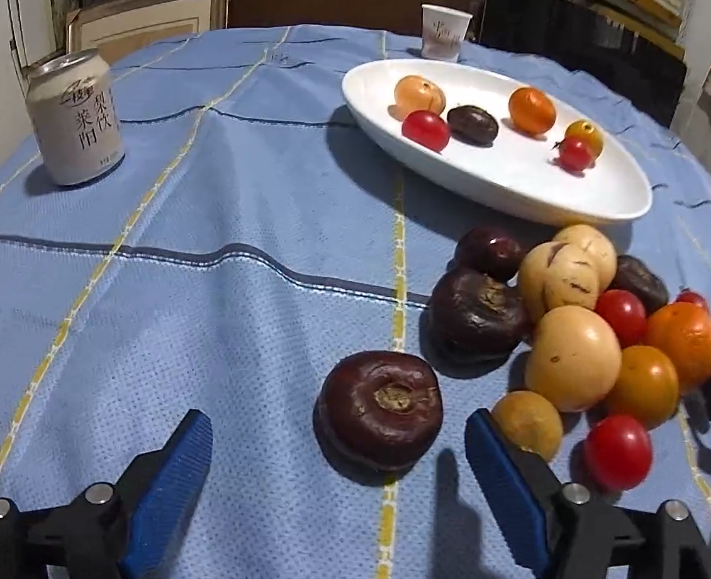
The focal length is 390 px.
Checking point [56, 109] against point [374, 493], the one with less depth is point [374, 493].
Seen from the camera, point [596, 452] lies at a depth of 11.1 cm.
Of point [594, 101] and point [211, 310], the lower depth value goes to point [211, 310].
